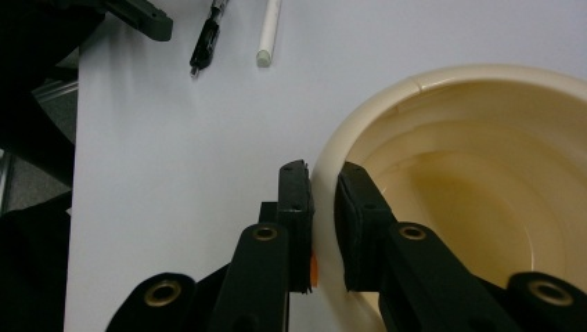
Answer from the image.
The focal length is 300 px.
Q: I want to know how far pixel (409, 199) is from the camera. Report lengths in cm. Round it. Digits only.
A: 17
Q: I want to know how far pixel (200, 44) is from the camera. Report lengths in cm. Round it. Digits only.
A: 26
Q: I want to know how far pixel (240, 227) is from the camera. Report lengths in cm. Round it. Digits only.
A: 20
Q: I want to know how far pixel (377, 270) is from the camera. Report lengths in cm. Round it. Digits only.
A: 7
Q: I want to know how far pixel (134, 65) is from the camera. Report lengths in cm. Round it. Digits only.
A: 28
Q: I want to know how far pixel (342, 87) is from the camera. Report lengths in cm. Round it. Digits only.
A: 23
